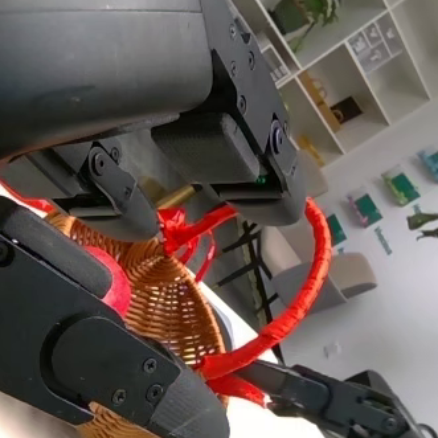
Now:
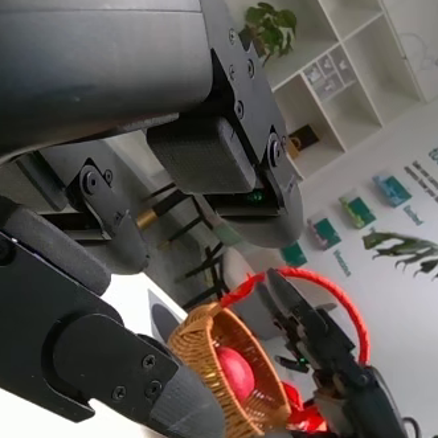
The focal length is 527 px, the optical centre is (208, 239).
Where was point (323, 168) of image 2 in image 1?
[365, 142]
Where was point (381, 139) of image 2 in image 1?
[428, 113]
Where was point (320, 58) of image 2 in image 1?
[366, 27]
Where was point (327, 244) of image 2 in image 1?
[368, 221]
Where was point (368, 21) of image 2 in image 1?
out of view
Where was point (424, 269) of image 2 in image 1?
out of view
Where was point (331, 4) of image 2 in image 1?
out of view
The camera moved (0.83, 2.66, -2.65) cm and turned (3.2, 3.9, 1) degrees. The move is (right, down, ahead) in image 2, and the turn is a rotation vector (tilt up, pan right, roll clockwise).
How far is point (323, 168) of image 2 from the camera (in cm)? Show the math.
Match in image 1: (365, 142)
Lens distortion: small
With the camera's turn undone = (365, 142) rotated by (-3.2, -3.9, -1) degrees = (324, 171)
Disparity in y = 171 - 168 = 3 px, too small to triangulate
Estimated depth ~ 415.3 cm
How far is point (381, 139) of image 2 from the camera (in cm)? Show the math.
Match in image 1: (428, 113)
Lens distortion: small
With the camera's turn undone = (428, 113) rotated by (-3.2, -3.9, -1) degrees = (383, 143)
Disparity in y = 143 - 139 = 4 px, too small to triangulate
Estimated depth ~ 397.0 cm
